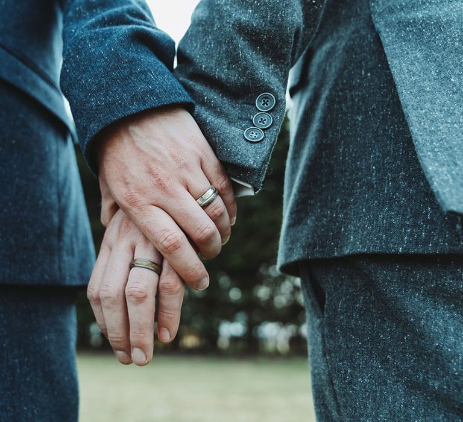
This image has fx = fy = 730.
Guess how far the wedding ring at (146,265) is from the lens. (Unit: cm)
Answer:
51.8 centimeters
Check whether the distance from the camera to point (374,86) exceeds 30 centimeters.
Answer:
Yes
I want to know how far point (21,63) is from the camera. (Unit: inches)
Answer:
24.2 inches
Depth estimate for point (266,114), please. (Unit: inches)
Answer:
21.0 inches
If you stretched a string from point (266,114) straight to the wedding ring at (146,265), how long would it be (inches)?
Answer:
5.5 inches
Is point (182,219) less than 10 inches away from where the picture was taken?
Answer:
No
